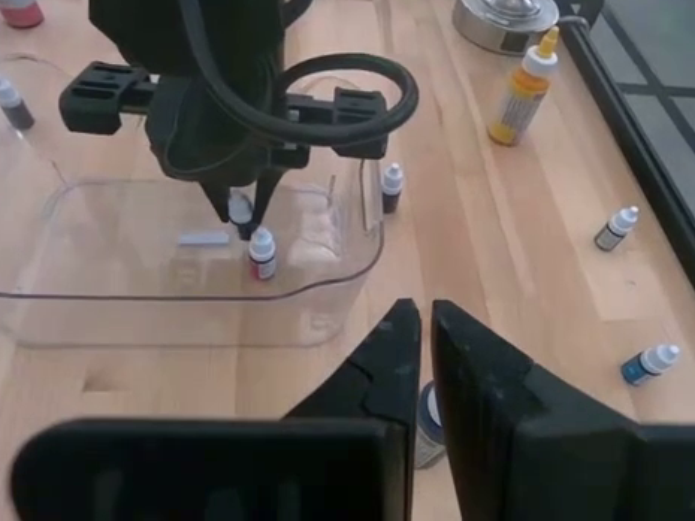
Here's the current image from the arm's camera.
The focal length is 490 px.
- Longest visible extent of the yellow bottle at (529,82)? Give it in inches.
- roughly 4.4 inches
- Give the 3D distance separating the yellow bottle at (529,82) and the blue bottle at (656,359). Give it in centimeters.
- roughly 25.1 centimeters
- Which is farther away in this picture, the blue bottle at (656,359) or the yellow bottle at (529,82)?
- the yellow bottle
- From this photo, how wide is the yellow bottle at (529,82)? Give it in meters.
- roughly 0.035 meters
